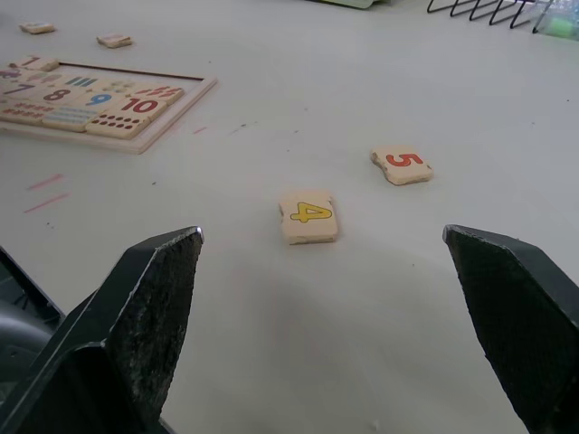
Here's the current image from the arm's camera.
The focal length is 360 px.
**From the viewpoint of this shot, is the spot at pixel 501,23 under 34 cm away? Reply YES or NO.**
NO

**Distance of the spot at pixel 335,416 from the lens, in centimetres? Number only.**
11

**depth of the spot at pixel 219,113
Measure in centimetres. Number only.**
27

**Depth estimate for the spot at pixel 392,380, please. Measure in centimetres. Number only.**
12

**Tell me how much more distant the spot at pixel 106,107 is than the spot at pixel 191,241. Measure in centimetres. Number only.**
17

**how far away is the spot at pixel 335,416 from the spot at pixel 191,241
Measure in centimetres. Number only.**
7

